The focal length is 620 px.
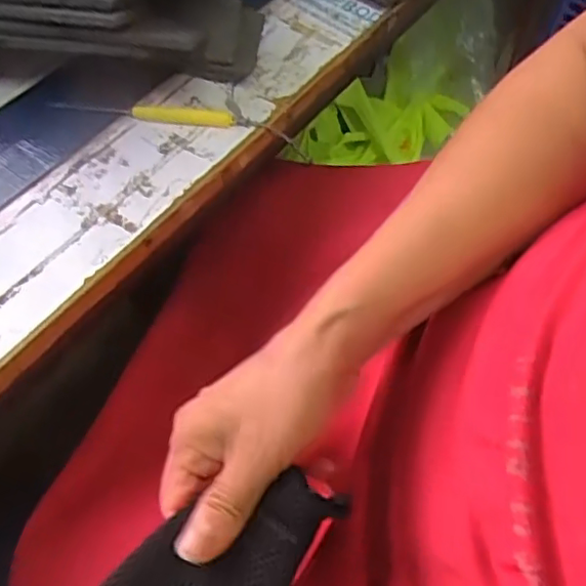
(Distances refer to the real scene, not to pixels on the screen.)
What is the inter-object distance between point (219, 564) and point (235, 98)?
0.335 metres

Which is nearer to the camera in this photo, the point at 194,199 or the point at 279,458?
the point at 279,458

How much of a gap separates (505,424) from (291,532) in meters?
0.106

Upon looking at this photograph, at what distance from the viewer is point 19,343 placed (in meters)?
0.372

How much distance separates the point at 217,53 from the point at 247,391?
282mm

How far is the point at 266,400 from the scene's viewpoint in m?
0.291

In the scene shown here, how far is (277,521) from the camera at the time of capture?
0.285 m

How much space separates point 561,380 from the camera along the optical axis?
9.80 inches

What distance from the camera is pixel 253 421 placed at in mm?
292

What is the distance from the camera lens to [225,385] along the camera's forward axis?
307mm

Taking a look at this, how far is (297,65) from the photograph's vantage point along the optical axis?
1.630ft

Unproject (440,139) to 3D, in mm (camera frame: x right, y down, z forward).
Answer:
(257, -268, 1082)

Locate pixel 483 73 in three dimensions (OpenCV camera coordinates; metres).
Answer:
(0.341, -0.394, 1.111)

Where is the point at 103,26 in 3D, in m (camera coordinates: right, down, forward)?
(-0.125, -0.176, 0.409)

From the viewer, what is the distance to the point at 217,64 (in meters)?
0.465

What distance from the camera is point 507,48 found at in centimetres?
117.5

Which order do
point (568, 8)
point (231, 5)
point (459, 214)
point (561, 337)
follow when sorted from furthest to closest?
point (568, 8)
point (231, 5)
point (459, 214)
point (561, 337)

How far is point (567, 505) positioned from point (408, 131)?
0.906 metres

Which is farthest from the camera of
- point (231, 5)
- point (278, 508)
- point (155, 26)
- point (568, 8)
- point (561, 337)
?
point (568, 8)

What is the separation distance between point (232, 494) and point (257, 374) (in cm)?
5.7

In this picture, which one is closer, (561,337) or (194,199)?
(561,337)

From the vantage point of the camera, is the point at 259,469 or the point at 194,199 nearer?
the point at 259,469

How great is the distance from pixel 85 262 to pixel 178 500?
0.563 ft
